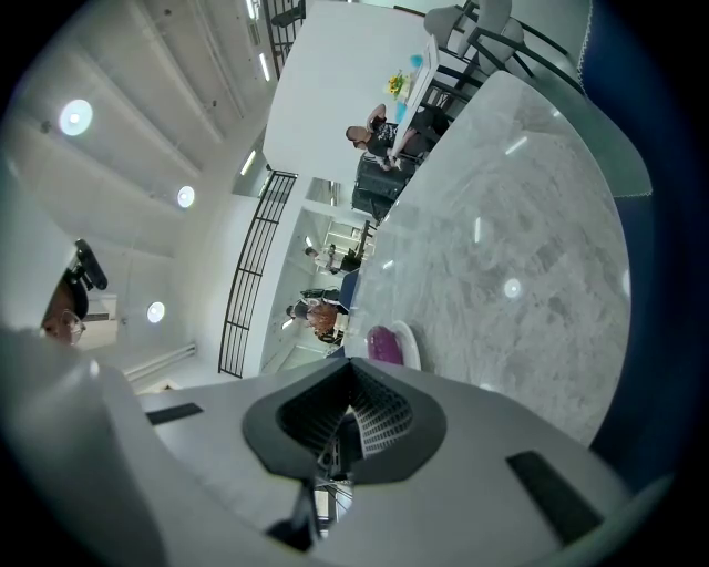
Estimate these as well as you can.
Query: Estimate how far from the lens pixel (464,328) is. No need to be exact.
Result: 15cm
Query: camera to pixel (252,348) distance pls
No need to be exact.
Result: 409cm
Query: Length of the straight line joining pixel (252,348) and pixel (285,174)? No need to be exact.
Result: 530cm
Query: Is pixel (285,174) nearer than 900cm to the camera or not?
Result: yes
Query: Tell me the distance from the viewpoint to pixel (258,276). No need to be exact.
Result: 442cm
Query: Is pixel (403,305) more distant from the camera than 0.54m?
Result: no
